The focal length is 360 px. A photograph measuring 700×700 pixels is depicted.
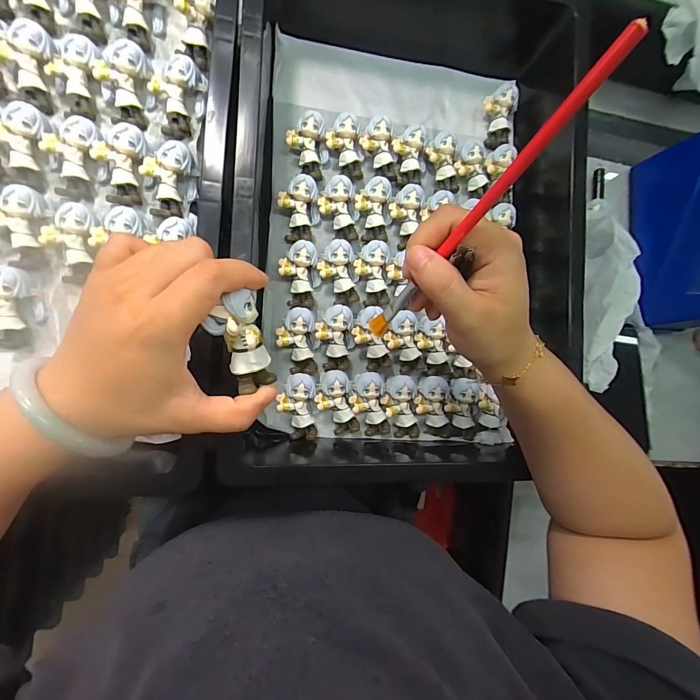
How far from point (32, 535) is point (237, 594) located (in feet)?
2.033

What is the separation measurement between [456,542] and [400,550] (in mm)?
491

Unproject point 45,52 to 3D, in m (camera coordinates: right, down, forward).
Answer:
(-0.241, -0.235, 0.283)

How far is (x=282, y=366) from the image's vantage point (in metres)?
0.354

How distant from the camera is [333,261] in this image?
347 millimetres

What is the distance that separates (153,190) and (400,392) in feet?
0.945

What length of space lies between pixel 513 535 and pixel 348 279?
485 mm

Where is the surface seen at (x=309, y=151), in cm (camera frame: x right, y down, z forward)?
(-3.9, -19.1, 34.4)

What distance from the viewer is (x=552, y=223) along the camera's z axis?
1.225ft

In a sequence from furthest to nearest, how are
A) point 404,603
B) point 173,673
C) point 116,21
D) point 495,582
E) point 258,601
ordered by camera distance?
point 495,582
point 116,21
point 404,603
point 258,601
point 173,673

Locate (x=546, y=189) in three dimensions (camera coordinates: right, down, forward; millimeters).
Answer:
(211, -171, 382)

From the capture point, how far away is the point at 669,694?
0.615 ft

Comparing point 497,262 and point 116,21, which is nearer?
point 497,262

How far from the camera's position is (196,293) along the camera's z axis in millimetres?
163

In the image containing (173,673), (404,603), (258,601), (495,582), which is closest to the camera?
(173,673)

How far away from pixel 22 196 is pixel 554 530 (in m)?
0.498

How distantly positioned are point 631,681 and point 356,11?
617mm

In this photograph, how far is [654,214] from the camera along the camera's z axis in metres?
0.414

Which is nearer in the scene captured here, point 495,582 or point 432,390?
point 432,390

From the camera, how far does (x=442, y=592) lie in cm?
24.0

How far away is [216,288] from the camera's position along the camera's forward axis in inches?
6.65

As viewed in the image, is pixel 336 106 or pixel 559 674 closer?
pixel 559 674

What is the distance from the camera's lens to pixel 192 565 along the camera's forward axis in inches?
8.63
